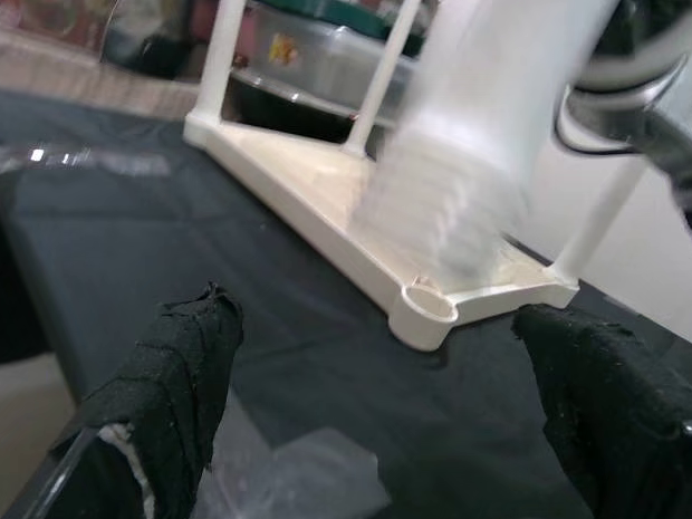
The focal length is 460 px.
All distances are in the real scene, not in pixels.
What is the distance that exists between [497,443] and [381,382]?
0.094 m

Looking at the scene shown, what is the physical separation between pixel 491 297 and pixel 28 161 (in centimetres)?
50.0

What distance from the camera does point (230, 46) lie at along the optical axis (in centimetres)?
65.8

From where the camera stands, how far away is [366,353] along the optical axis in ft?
1.218

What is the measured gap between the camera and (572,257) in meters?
0.660

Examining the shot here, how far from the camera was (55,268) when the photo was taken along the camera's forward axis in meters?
0.328

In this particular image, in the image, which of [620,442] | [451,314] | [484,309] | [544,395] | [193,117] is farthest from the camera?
[193,117]

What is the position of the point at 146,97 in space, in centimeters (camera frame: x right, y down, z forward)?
(-46.0, -37.3, 104.2)

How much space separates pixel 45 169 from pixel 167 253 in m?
0.176

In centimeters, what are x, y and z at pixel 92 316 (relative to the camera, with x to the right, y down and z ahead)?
(-16.6, 3.7, 29.7)

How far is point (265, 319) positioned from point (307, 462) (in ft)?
0.433

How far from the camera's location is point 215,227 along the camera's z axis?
47.1 cm

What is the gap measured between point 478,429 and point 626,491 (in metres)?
0.288

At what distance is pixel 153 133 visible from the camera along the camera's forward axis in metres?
0.663

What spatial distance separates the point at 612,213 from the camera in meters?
0.631

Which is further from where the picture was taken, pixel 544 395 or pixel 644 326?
pixel 644 326

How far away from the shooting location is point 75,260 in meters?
0.342

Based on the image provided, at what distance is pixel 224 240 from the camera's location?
1.490ft

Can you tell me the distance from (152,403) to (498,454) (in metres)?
0.309

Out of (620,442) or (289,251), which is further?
(289,251)

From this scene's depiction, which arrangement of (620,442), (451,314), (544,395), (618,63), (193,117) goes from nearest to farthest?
(620,442), (544,395), (618,63), (451,314), (193,117)

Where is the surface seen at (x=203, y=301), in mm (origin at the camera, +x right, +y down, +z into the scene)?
(-29, 9, 93)

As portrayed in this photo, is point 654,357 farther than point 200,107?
No
